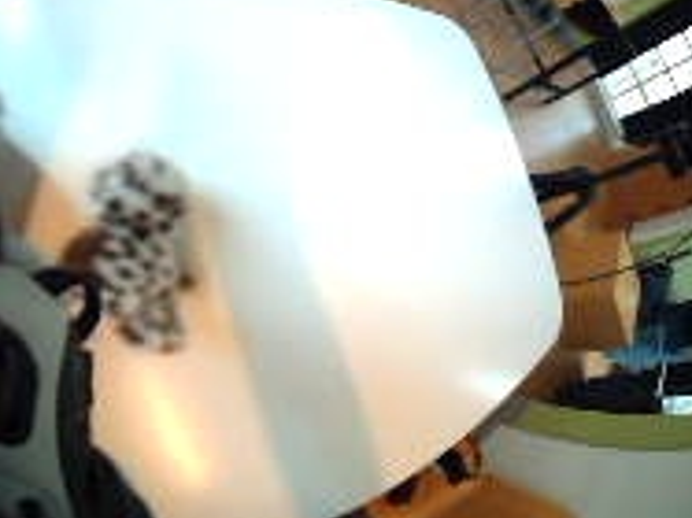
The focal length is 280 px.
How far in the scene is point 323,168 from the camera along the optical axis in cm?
31.7

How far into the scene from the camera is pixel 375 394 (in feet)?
1.06

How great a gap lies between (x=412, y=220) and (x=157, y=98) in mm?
345

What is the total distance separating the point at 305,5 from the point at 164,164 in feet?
1.08

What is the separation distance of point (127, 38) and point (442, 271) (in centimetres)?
51.2

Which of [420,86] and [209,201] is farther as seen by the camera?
[420,86]

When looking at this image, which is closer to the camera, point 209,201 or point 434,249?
point 209,201

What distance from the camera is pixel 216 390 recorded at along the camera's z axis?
252mm

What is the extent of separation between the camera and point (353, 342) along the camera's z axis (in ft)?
1.05

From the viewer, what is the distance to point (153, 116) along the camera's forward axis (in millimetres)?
231

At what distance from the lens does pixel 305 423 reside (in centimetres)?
28.7

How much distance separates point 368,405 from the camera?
0.32 metres

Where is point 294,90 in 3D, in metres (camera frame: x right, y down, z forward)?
(-0.067, -0.204, 0.299)

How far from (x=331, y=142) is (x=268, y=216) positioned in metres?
0.12

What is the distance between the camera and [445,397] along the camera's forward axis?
36.3 centimetres

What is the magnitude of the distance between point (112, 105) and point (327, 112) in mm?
254

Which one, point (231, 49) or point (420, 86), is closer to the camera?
point (231, 49)

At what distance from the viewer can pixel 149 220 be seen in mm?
195

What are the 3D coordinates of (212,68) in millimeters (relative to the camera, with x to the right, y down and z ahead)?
(-159, -212, 256)

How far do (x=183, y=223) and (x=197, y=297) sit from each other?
7.8 centimetres

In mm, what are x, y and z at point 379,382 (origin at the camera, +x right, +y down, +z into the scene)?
(38, 151, 328)
